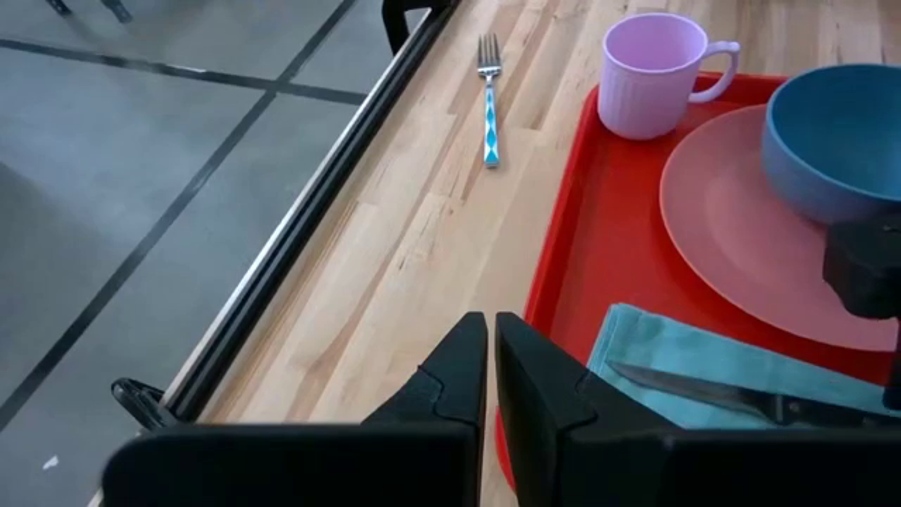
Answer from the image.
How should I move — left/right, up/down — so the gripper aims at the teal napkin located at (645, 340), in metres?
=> 0.136 right, 0.123 down
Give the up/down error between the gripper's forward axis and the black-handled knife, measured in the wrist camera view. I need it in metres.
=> 0.146 down
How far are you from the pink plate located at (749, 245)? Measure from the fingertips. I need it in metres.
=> 0.363
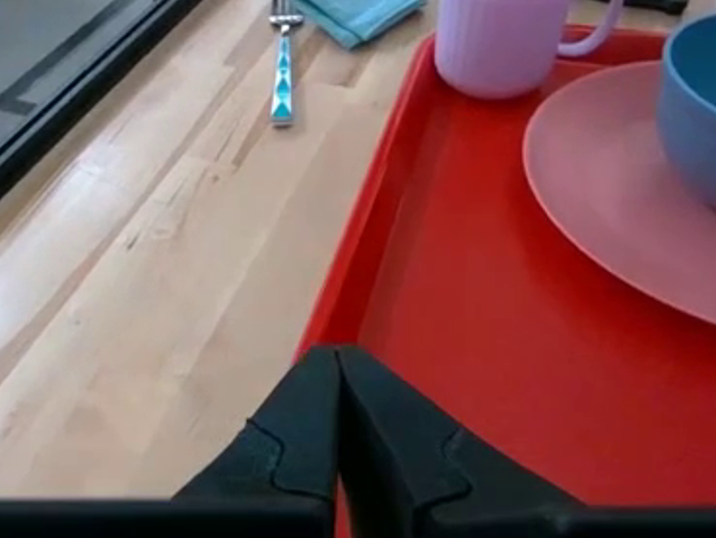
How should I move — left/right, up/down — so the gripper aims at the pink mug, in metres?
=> 0.132 right, 0.052 up
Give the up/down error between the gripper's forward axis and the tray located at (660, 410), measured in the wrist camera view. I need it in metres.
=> 0.103 down
